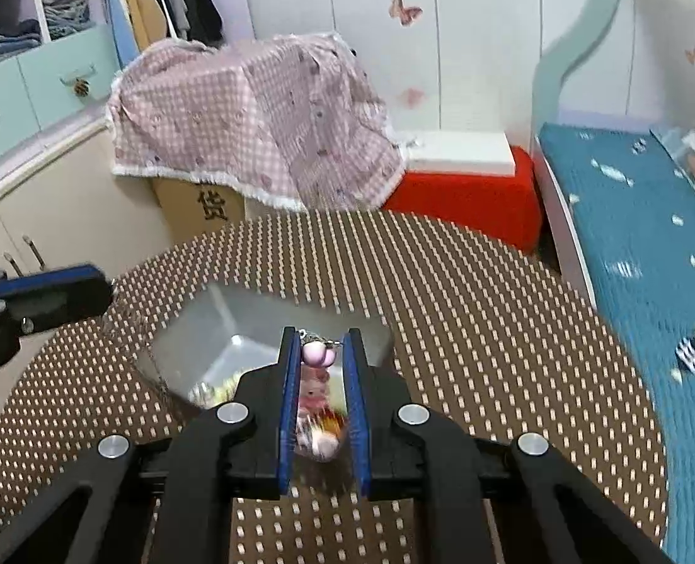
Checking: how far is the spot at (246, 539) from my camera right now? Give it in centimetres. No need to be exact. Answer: 19
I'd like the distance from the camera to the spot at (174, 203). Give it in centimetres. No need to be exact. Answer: 111
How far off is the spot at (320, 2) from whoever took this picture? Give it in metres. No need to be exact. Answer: 1.19
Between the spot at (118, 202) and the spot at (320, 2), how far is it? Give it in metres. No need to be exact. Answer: 1.04
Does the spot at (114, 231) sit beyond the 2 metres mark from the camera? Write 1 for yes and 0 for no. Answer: 0
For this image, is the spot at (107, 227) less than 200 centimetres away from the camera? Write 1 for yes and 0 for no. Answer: 1
